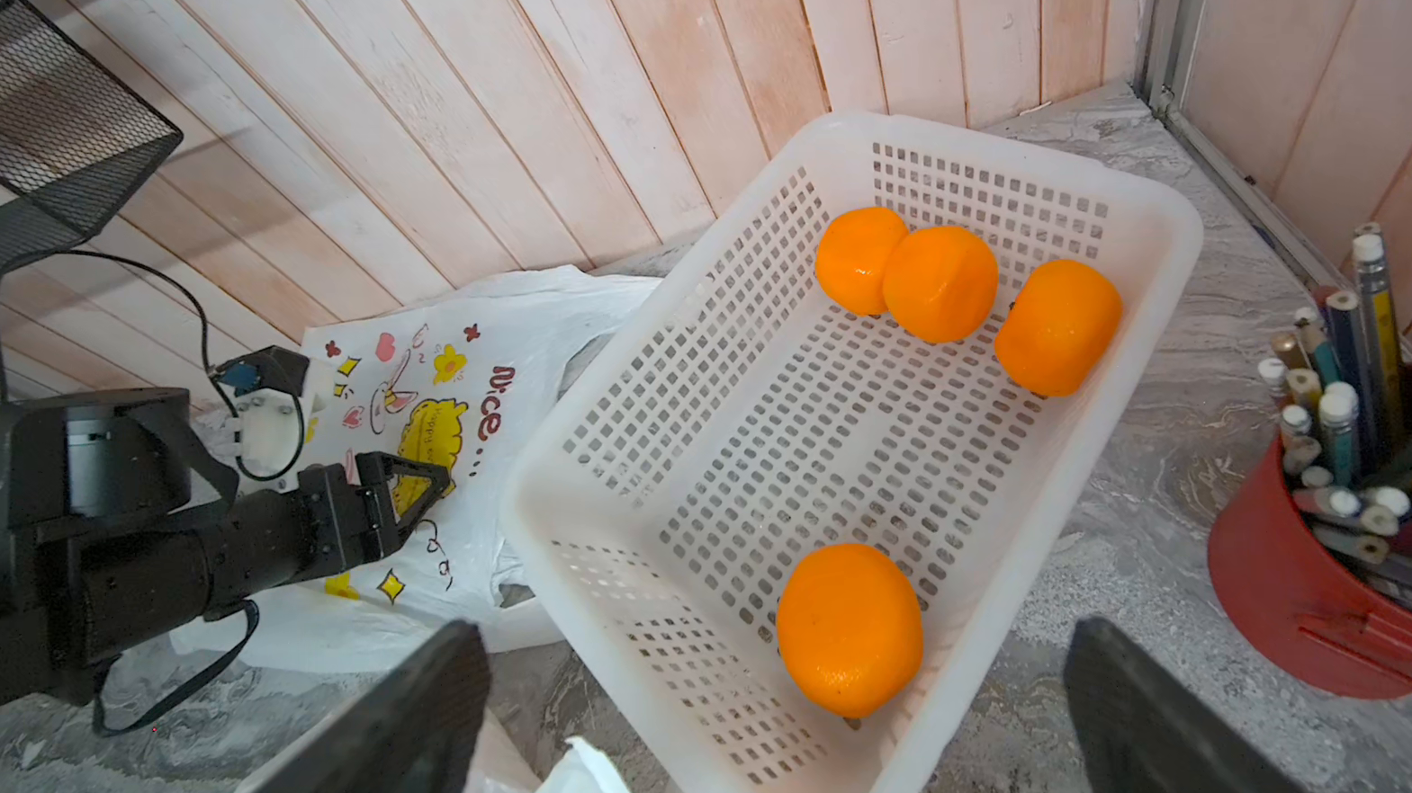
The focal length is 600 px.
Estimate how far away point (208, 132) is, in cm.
50.0
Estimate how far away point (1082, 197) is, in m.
0.35
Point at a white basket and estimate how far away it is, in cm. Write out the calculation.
Pixel: (1166, 227)
Opposite edges: (653, 754), (981, 133)
Size in pixels = √((981 − 653)² + (754 − 133)²) = 702 px
Physical size ≈ 35.8 cm
Distance = focal length × physical size ÷ size in pixels = 600 × 35.8 ÷ 702 = 30.6 cm
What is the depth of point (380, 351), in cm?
60.6
